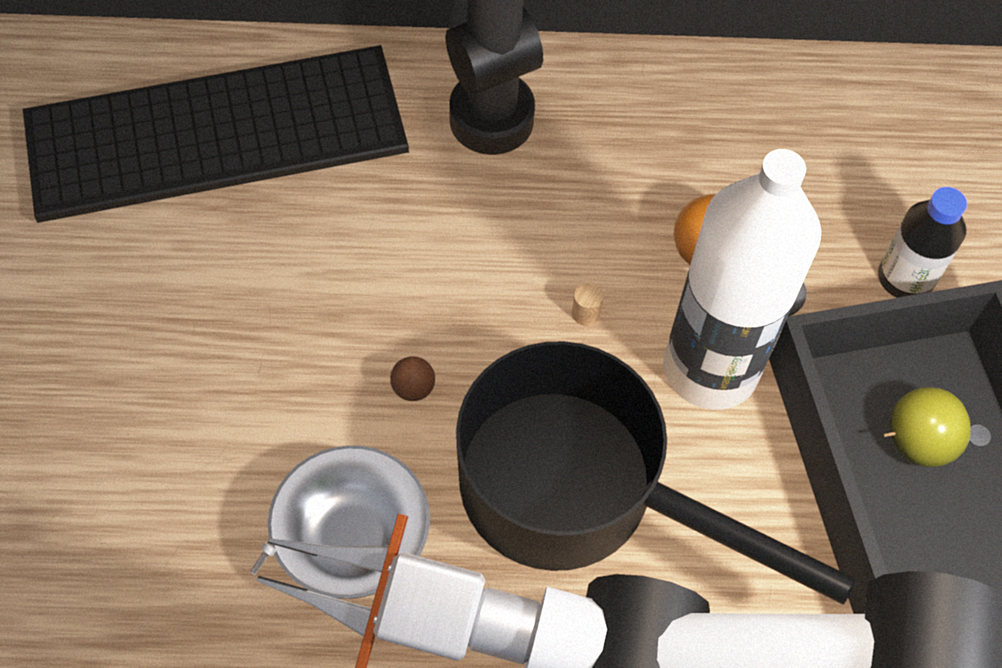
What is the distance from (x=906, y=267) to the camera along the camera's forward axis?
48.22 inches

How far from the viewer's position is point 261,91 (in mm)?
1339

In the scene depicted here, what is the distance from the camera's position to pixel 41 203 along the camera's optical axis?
1273mm

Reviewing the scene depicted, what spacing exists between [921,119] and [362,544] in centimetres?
70.6

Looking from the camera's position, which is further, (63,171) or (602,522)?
(63,171)

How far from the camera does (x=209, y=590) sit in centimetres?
111.7

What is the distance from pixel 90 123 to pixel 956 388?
0.852 meters

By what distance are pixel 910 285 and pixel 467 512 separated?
0.458 metres

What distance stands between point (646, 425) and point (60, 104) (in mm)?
658

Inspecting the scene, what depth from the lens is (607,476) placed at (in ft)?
3.838

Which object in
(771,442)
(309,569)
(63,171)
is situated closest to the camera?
(309,569)

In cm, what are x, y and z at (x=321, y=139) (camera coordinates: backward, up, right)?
(-131.3, 18.8, -17.4)

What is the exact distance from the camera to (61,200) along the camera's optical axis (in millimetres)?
1276

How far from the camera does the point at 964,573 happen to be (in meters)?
1.139

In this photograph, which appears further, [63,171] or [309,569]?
[63,171]

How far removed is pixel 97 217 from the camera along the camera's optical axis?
128.4 cm

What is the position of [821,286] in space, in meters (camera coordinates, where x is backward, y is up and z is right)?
(-1.270, 0.044, 0.300)
